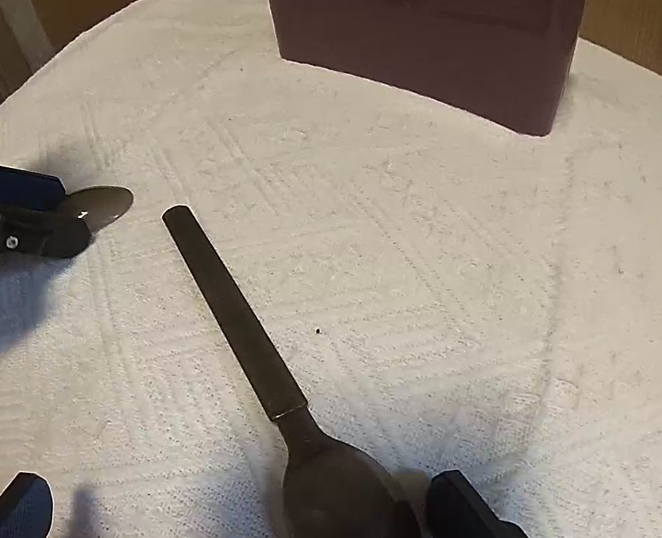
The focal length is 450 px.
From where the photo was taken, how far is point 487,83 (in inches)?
8.37

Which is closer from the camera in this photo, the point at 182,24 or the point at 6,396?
the point at 6,396

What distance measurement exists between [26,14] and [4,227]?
705 millimetres

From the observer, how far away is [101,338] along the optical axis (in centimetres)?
14.3

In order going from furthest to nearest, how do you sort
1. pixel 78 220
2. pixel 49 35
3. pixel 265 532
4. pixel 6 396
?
1. pixel 49 35
2. pixel 78 220
3. pixel 6 396
4. pixel 265 532

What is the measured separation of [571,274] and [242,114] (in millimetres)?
178

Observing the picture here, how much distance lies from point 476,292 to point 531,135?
0.119 m

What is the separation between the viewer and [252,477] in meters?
0.114

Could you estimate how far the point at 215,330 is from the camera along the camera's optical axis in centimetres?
14.5

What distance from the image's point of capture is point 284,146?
0.684 feet

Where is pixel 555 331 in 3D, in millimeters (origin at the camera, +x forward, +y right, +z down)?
(143, 80, 18)

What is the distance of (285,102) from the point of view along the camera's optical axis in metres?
0.236

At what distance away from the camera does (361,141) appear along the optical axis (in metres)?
0.210

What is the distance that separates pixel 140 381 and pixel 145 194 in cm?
9.7

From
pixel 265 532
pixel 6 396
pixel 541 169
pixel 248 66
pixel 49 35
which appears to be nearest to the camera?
pixel 265 532

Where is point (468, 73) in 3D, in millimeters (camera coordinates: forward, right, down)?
(214, 76, -105)

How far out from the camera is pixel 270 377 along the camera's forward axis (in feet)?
0.431

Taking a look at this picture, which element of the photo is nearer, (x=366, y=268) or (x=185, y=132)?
(x=366, y=268)

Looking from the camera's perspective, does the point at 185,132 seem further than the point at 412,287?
Yes

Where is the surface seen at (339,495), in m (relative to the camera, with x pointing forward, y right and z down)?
(0.102, 0.004, 0.056)

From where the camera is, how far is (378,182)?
0.190m

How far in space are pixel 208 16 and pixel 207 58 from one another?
0.105 metres

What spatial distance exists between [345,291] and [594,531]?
4.54 inches
